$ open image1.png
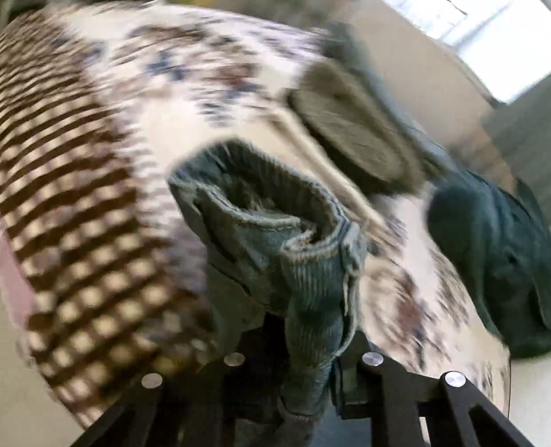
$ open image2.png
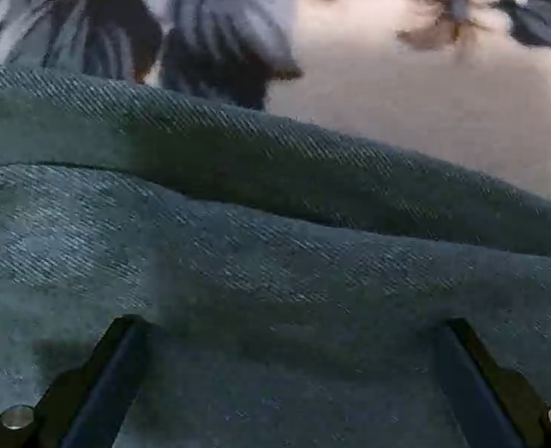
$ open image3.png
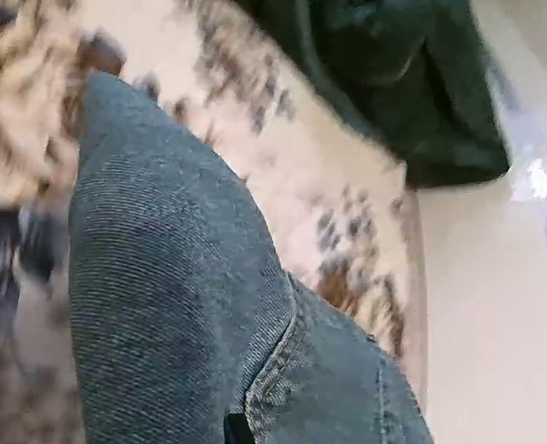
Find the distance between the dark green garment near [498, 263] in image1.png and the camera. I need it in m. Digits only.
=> 0.577
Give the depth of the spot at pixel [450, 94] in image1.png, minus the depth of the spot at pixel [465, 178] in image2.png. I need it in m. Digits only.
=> 1.169
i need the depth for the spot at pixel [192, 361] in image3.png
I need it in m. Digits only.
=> 0.095
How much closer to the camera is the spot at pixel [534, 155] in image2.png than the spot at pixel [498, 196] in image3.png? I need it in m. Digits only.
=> 0.693
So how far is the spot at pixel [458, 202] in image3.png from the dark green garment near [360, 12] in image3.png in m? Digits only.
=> 0.487
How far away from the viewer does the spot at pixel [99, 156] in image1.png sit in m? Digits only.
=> 0.215
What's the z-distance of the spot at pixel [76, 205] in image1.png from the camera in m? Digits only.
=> 0.184
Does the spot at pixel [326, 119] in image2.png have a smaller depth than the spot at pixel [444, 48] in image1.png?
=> Yes
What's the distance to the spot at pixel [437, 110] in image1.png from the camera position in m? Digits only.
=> 1.374
